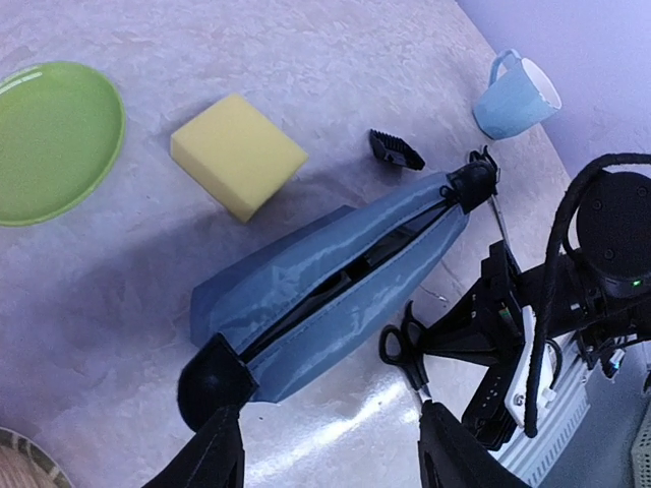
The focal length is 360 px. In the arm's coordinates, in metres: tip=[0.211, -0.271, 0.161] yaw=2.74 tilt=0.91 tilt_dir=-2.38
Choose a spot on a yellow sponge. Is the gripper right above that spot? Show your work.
Yellow sponge: at (229, 147)
Where the gripper would land: (271, 406)
Error right in the picture ≈ -0.015 m
Error up in the picture ≈ 0.169 m
Picture right, in the arm's axes = (cos(yaw), sin(yaw)) = (cos(2.74), sin(2.74)) = (-0.920, 0.391)
Picture up, in the arm's axes = (-sin(yaw), cos(yaw)) = (-0.391, -0.920)
Move = error right × picture right + error up × picture up = -0.015 × (-0.920, 0.391) + 0.169 × (-0.391, -0.920) = (-0.052, -0.161) m
Target = tip + move = (0.211, -0.271) + (-0.052, -0.161) = (0.159, -0.432) m
Length of the move = √((-0.052)² + (-0.161)²) = 0.169 m
Lined up (within 0.02 m)? 0.169 ≥ 0.02, so no
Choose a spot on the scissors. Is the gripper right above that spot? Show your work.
Scissors: at (399, 351)
Where the gripper would land: (271, 406)
Error right in the picture ≈ 0.143 m
Error up in the picture ≈ 0.029 m
Picture right, in the arm's axes = (cos(yaw), sin(yaw)) = (cos(2.74), sin(2.74)) = (-0.920, 0.391)
Picture up, in the arm's axes = (-sin(yaw), cos(yaw)) = (-0.391, -0.920)
Move = error right × picture right + error up × picture up = 0.143 × (-0.920, 0.391) + 0.029 × (-0.391, -0.920) = (-0.143, 0.029) m
Target = tip + move = (0.211, -0.271) + (-0.143, 0.029) = (0.068, -0.242) m
Length of the move = √((-0.143)² + 0.029²) = 0.146 m
Lined up (within 0.02 m)? 0.146 ≥ 0.02, so no
